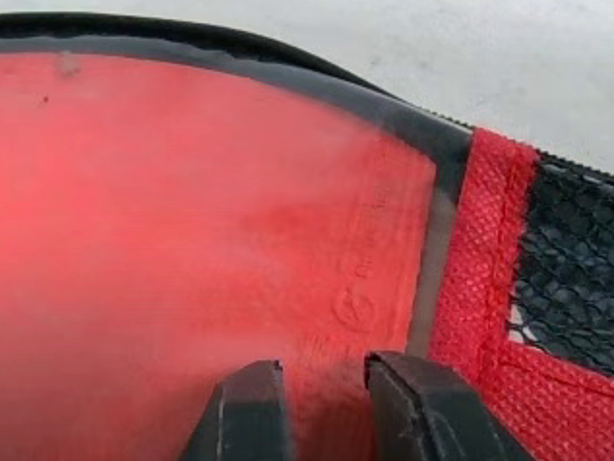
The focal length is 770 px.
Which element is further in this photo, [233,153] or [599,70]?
[599,70]

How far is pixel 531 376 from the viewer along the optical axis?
0.371 feet

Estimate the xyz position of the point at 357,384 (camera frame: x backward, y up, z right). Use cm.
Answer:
(-11.1, -2.3, 0.7)

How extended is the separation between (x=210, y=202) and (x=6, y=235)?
34 mm

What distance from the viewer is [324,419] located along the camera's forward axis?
10.7 cm

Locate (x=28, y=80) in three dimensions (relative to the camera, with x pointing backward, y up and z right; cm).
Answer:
(-14.3, 2.8, -5.3)

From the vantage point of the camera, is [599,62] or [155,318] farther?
[599,62]

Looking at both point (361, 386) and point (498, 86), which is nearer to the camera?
point (361, 386)

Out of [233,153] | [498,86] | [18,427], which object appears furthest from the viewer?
[498,86]

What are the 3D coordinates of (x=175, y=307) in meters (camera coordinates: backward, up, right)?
(-0.113, -0.012, -0.020)

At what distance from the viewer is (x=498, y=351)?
0.376ft

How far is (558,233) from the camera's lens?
4.95 inches

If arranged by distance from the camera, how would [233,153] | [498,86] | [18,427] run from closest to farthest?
[18,427] → [233,153] → [498,86]

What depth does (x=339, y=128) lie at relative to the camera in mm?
140

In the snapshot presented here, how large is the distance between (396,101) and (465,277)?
39mm

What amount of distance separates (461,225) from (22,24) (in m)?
0.094

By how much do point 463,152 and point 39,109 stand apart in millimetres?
77

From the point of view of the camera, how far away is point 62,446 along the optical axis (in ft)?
0.325

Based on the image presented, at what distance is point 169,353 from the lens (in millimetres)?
108

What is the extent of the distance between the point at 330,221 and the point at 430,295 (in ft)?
0.068

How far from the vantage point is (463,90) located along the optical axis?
207mm

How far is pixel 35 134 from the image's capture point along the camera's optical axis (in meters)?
0.136

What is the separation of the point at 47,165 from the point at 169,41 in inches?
1.46
